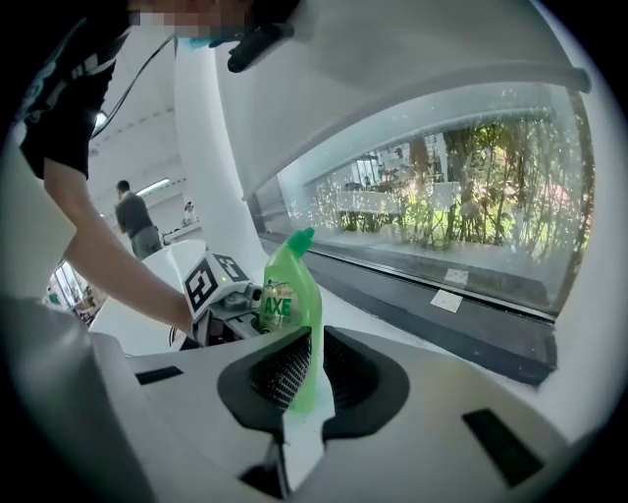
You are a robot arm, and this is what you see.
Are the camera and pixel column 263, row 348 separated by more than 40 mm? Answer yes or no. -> Yes
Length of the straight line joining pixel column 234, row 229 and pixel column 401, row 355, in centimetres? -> 65 cm
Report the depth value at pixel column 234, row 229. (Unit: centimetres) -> 57 cm
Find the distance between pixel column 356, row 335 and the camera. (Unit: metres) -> 0.08 m
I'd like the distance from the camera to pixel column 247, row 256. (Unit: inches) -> 24 in
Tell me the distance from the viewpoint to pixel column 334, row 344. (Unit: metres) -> 0.08 m
